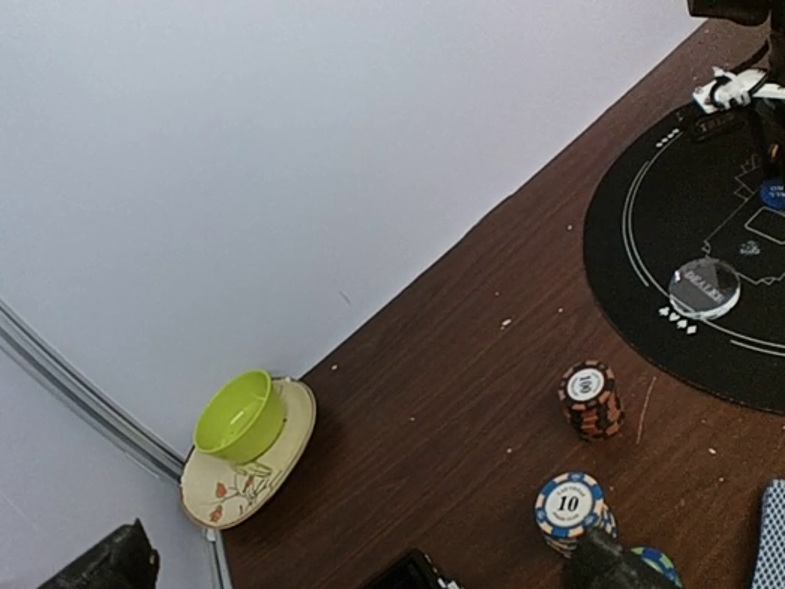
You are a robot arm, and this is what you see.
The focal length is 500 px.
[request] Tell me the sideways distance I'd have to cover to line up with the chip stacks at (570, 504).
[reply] 0.117 metres right
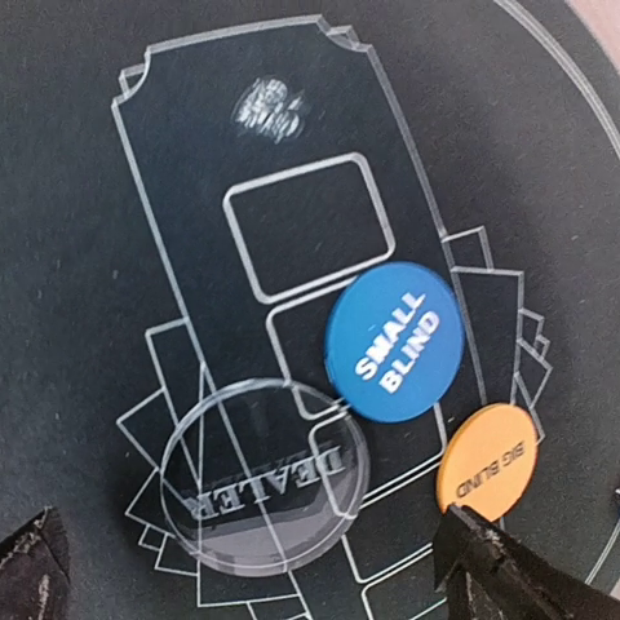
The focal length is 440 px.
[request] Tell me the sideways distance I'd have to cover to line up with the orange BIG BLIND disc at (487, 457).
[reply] 0.085 metres right
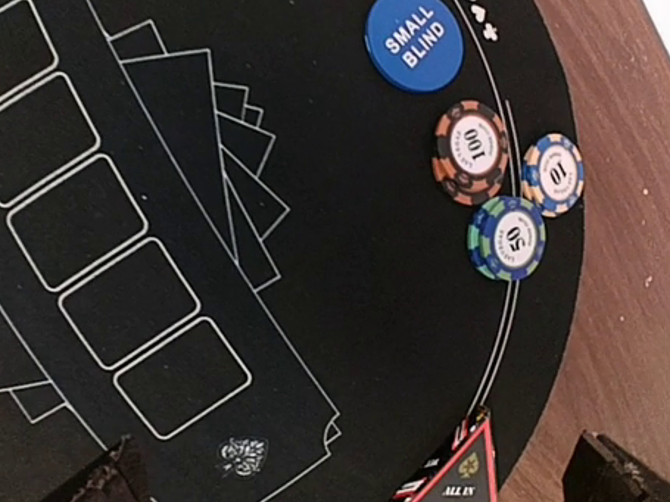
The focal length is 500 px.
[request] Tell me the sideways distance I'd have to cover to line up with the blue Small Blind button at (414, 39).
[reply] 0.024 metres right
